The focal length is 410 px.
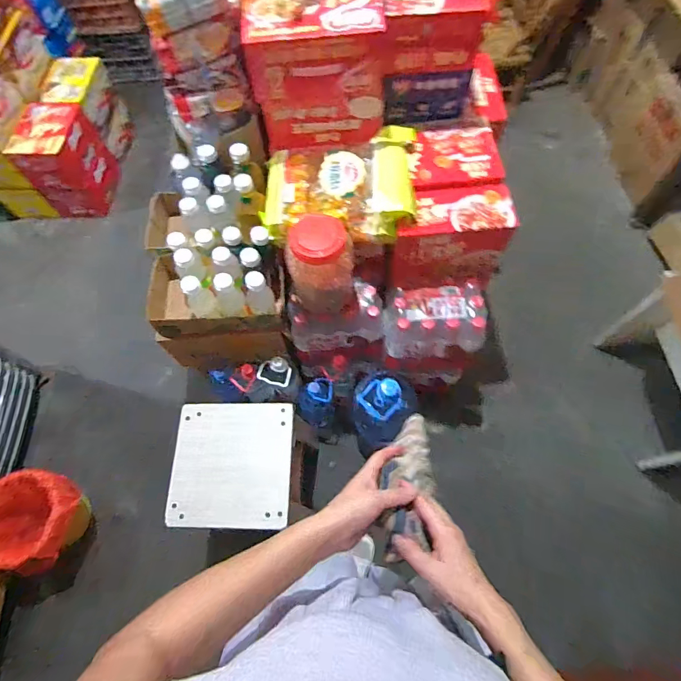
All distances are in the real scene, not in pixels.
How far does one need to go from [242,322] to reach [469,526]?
0.947 m

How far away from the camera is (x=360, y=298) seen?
1.078m

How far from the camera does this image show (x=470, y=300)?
1.077 m

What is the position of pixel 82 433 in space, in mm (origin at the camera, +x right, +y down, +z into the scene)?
(-854, 307, 1353)

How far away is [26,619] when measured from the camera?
1.159m

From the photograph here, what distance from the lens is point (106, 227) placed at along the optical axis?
5.923ft

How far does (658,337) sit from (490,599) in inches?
51.68

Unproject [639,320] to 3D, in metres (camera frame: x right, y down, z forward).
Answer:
(1.005, -0.066, 1.417)

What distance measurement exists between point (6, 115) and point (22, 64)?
22.8 cm

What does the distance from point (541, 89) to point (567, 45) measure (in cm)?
33.7

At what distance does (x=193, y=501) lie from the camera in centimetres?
89.9

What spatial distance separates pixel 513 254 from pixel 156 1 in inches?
80.71

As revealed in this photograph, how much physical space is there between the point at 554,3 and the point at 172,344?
2.168 m

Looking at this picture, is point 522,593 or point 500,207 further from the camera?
point 522,593

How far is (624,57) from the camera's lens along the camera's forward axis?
188.3 cm

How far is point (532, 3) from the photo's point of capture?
1.901 metres

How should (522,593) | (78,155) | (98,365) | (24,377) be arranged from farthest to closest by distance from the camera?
(98,365)
(78,155)
(24,377)
(522,593)

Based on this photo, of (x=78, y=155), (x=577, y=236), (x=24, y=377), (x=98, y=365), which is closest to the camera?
(x=24, y=377)

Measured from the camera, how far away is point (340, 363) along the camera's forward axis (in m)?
1.191

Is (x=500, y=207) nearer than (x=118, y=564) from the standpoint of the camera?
Yes

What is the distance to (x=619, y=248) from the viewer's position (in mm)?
1922

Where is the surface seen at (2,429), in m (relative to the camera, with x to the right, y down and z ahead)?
(-1.061, 0.279, 1.281)

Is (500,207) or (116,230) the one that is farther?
(116,230)
